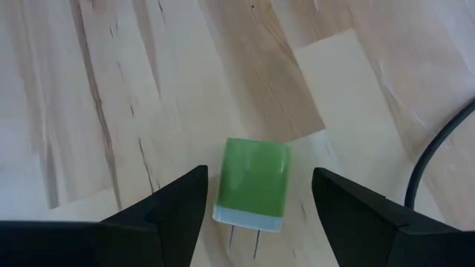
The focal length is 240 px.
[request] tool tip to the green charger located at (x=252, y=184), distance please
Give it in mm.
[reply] 7 millimeters
